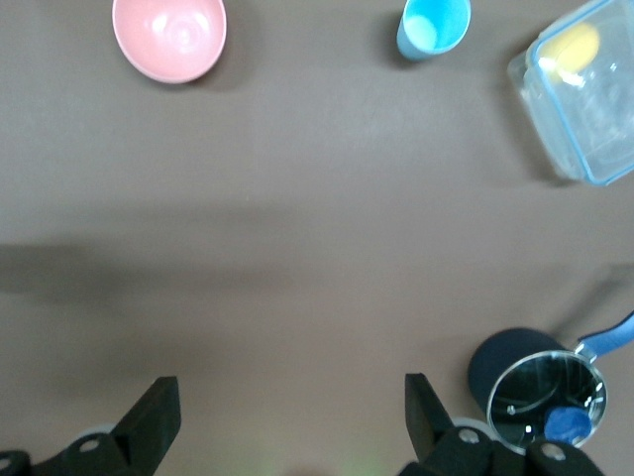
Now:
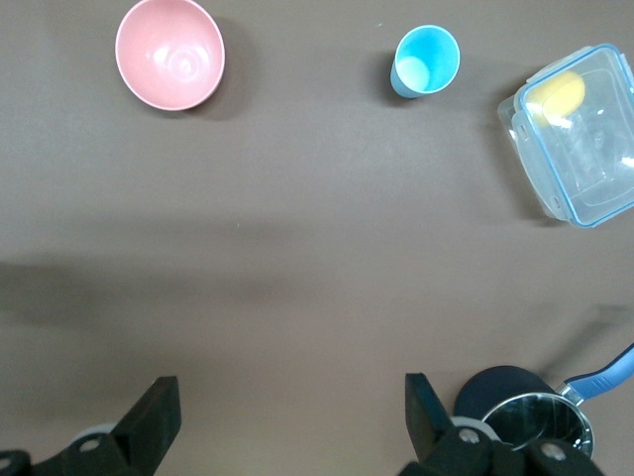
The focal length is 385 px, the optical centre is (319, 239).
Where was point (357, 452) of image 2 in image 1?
[373, 417]
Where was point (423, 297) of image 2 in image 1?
[435, 264]
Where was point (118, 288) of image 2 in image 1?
[130, 266]
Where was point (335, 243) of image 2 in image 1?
[346, 212]
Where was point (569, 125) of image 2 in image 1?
[580, 81]
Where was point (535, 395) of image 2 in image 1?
[549, 354]
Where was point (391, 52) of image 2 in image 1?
[398, 11]
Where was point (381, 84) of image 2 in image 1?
[388, 47]
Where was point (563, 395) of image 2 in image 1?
[576, 352]
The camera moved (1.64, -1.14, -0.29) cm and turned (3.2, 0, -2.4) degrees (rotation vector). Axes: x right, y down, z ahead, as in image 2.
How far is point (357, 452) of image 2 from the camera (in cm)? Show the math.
Match in image 1: (373, 417)
Lens distortion: small
With the camera's turn undone = (373, 417) rotated by (-3.2, 0, 2.4) degrees = (366, 446)
Parallax in x = 366 − 357 = 9 px, too small to triangulate
Estimated depth ≈ 62.1 cm
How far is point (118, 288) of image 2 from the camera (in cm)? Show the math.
Match in image 1: (130, 266)
Lens distortion: small
With the camera's turn undone = (130, 266) rotated by (-3.2, 0, 2.4) degrees = (128, 280)
Parallax in x = 128 − 118 = 10 px
Pixels from centre = 128 − 319 = -191 px
Depth = (focal length × move right − pixels from centre × move ahead) ÷ parallax = (385 × 1.64 − (-191) × (-0.29)) ÷ 10 = (631.4 − 55.39) ÷ 10 = 576.01 ÷ 10 = 57.6 cm
